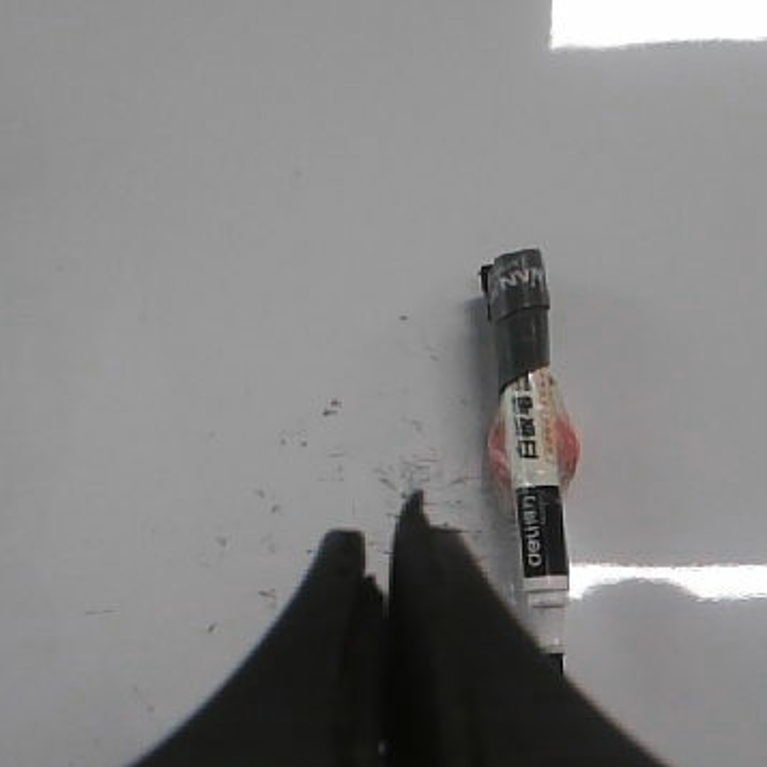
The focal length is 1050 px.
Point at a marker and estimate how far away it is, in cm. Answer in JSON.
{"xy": [531, 443], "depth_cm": 33.5}
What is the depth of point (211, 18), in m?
0.404
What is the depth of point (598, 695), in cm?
33.9
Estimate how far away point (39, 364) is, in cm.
37.3
